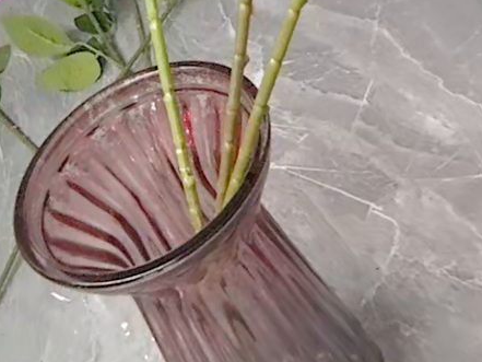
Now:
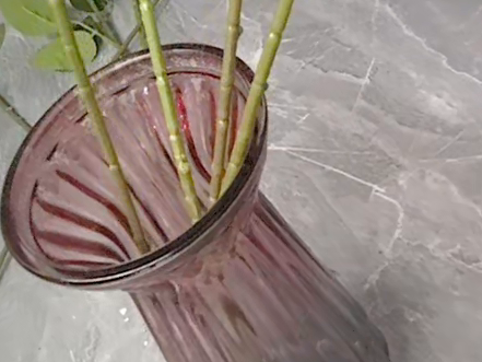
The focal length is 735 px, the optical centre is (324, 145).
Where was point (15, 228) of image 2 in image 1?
[28, 233]
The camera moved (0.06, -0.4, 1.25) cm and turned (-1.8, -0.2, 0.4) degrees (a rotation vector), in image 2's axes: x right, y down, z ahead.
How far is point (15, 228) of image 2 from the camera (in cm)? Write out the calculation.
Match in image 1: (28, 233)
Lens distortion: small, but non-square pixels can throw off triangulation
Depth by eye ≈ 24.5 cm
